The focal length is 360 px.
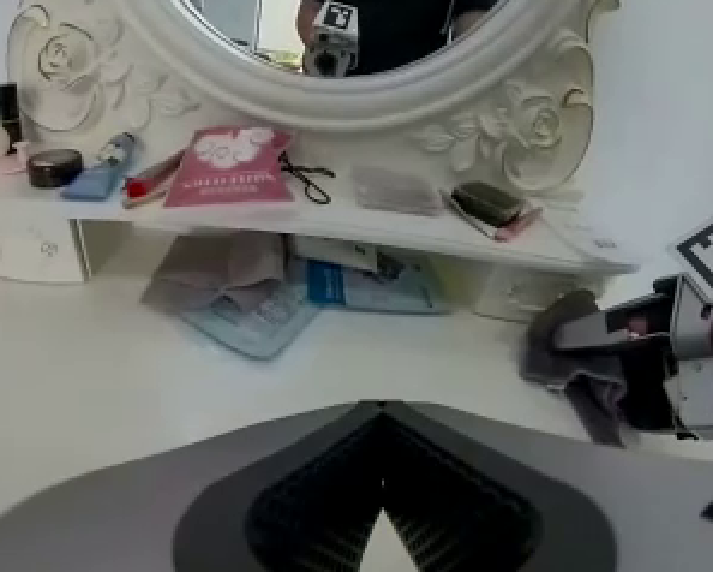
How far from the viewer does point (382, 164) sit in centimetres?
37.4

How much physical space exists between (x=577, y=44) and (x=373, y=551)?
18.62 inches

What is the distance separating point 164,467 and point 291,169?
30.0 centimetres

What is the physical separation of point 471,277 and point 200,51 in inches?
13.84

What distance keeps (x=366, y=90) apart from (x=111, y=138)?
0.271m

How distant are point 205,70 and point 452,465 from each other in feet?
1.159

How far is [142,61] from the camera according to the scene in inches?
11.08

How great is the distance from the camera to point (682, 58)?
0.317 meters

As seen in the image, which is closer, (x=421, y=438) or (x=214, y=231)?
(x=421, y=438)

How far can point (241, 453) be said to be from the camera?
8.4 centimetres

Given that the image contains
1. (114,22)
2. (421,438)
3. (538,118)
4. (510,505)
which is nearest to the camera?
(510,505)

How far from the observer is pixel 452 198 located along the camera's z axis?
1.165 feet

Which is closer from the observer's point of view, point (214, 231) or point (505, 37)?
point (505, 37)

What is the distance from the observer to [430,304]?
36.8cm

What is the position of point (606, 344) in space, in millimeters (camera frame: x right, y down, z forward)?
(198, 53, 255)

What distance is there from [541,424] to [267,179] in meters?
0.298

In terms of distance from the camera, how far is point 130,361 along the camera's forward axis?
0.257 metres

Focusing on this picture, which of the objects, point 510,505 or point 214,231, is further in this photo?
point 214,231

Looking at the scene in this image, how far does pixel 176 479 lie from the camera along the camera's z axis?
73 mm

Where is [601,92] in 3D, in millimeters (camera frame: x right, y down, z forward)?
(305, -233, 351)

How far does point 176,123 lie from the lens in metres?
0.326

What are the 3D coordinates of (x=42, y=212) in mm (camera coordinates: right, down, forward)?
(-252, -50, 237)

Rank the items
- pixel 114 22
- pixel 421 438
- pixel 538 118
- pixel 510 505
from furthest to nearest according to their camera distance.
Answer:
pixel 538 118
pixel 114 22
pixel 421 438
pixel 510 505
